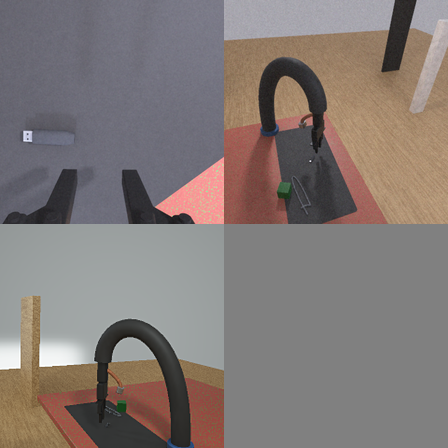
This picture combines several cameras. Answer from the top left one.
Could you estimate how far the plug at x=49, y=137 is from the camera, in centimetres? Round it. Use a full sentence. The plug at x=49, y=137 has a depth from the camera of 15 centimetres.
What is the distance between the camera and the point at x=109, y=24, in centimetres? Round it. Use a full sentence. The depth of the point at x=109, y=24 is 14 centimetres.
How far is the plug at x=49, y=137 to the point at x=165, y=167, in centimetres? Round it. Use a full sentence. Measured in 3D, the distance from the plug at x=49, y=137 to the point at x=165, y=167 is 9 centimetres.
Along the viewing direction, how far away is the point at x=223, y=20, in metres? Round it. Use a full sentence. From where the picture was taken, the point at x=223, y=20 is about 0.15 metres away.
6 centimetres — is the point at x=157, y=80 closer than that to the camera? no
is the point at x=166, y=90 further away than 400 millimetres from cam no
